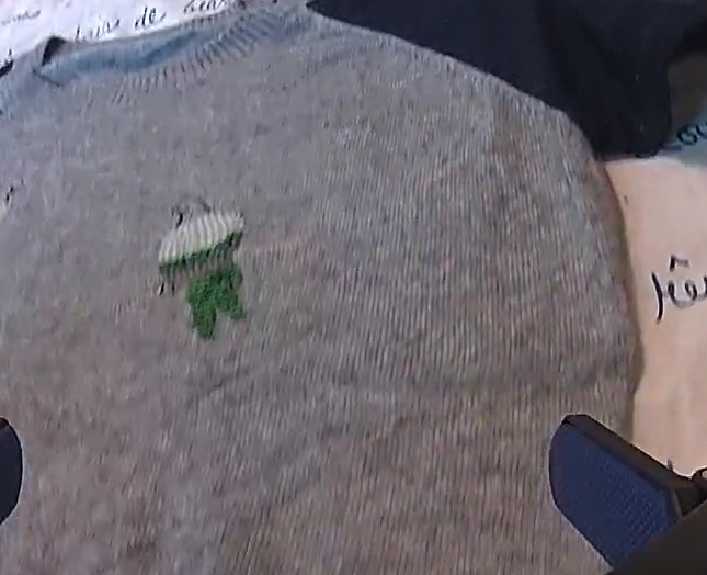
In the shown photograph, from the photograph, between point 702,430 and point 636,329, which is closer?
point 702,430

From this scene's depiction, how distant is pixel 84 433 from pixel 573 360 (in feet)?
0.507

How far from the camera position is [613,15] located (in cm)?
27.7

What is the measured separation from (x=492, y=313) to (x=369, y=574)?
0.280 ft

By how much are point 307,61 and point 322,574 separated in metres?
0.241

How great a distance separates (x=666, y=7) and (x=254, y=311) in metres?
0.178

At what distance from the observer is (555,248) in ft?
0.814

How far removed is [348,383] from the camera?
23.9cm

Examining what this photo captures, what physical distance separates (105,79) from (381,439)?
0.291 m

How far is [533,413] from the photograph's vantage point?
212 mm

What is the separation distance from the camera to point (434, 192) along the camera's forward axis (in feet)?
0.921

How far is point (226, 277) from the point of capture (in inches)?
11.29

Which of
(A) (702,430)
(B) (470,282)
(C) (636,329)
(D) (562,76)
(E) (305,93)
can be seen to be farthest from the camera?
(E) (305,93)

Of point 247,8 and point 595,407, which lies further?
point 247,8

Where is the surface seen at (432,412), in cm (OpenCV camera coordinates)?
(2.2, 3.4, 22.3)

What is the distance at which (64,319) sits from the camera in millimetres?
299

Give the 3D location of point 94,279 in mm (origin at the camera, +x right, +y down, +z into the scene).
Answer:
(-101, -3, 310)

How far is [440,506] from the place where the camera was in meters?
0.202

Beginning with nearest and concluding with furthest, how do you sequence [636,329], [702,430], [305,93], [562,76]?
[702,430], [636,329], [562,76], [305,93]

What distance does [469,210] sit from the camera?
271 millimetres

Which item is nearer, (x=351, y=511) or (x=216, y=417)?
(x=351, y=511)

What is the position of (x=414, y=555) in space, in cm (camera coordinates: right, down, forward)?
(1.6, 6.6, 19.5)
